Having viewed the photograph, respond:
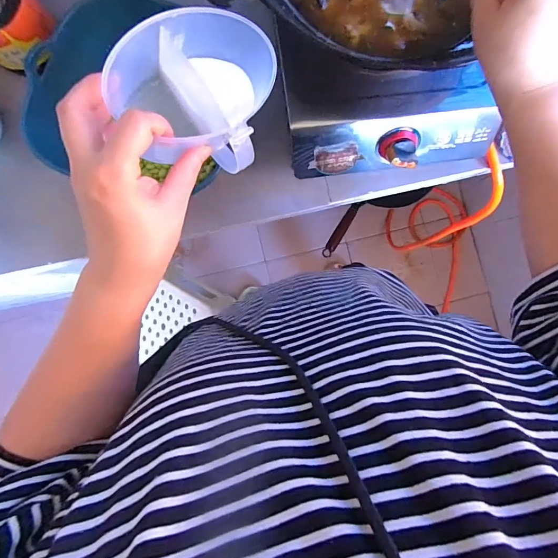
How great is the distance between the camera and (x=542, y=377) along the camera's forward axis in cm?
22.7

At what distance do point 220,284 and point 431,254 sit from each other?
741mm

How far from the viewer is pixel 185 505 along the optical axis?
0.654 ft

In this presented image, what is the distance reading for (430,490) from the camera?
17.4cm

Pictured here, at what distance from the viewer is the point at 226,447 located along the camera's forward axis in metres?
0.21

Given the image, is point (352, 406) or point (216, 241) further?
point (216, 241)

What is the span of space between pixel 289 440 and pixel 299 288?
0.17m

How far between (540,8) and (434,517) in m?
0.30

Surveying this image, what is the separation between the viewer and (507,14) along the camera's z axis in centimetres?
21.7

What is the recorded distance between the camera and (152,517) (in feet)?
0.65

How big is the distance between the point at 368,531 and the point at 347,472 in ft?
0.08

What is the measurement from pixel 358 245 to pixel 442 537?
3.677 feet

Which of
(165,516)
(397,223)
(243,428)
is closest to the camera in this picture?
(165,516)

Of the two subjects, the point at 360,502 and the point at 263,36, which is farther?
the point at 263,36

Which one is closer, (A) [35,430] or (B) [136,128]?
(B) [136,128]

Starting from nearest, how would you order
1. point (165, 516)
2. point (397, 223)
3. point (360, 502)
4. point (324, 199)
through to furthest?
point (360, 502)
point (165, 516)
point (324, 199)
point (397, 223)

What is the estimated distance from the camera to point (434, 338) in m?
0.24

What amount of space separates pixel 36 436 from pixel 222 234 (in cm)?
98.6

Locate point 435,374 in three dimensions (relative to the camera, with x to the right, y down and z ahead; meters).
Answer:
(0.093, 0.053, 0.215)

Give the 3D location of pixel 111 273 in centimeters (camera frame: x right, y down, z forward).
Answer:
(-11.2, -0.7, 26.7)

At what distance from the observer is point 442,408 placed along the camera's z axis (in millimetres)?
198

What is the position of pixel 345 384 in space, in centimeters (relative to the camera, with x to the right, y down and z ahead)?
(4.1, 5.9, 22.3)

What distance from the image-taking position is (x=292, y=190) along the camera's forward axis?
0.56 m
